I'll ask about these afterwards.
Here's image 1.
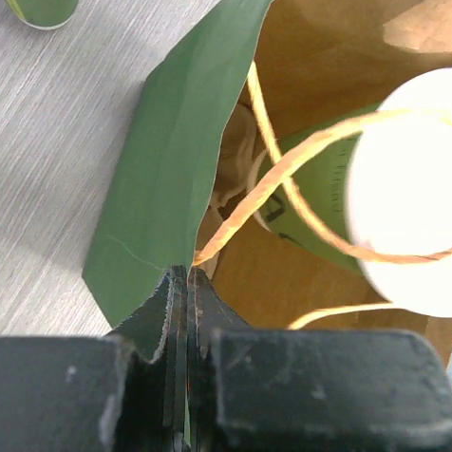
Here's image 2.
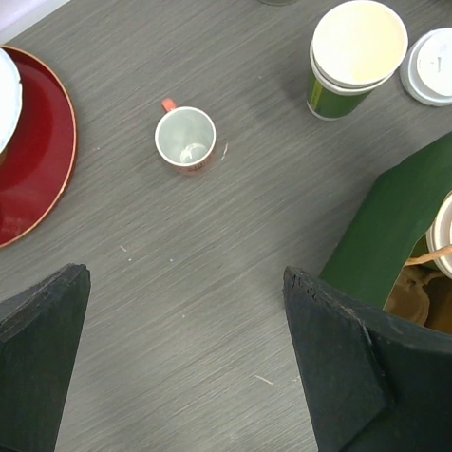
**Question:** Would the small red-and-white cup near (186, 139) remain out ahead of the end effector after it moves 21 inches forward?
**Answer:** No.

